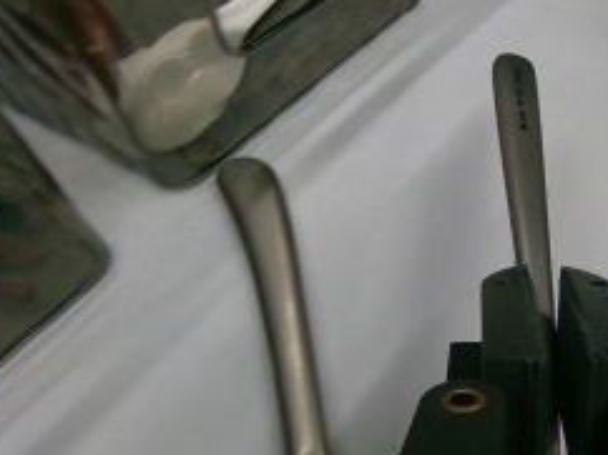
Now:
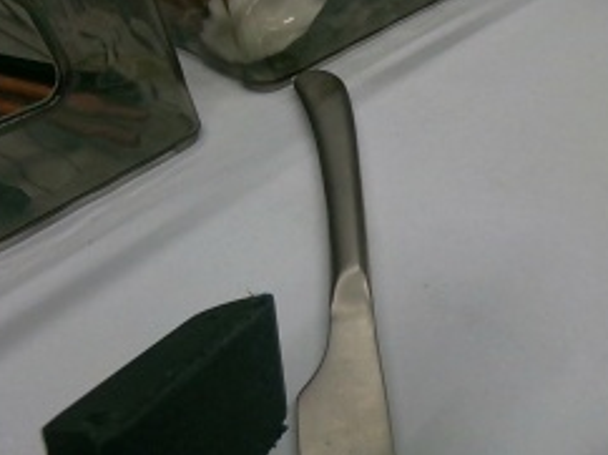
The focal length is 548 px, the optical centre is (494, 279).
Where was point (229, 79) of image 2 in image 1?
[137, 175]
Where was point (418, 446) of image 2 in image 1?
out of view
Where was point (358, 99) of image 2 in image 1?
[292, 189]
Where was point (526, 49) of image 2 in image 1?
[481, 92]
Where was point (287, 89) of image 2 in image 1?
[208, 182]
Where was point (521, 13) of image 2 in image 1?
[471, 40]
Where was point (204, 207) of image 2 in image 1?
[126, 370]
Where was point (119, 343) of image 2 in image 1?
out of view
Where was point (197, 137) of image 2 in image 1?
[107, 267]
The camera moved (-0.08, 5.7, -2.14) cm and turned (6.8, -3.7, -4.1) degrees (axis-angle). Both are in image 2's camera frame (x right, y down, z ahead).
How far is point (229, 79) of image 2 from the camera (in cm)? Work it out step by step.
Match in image 1: (137, 175)
Lens distortion: small
Without the rotation = (137, 175) rotated by (-6.8, 3.7, 4.1) degrees = (197, 221)
Shift in y = 221 - 79 = 142 px
Pixels from centre = 221 - 279 = -58 px
Depth = (focal length * move down - pixels from centre * move ahead) / shift = (548 * 5.7 - (-58) * (-2.14)) / 142 = (3123.6 - 124.12) / 142 = 2999.48 / 142 = 21.1 cm
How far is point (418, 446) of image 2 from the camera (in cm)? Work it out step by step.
Match in image 1: out of view, so can't triangulate
Depth by eye: about 12.7 cm
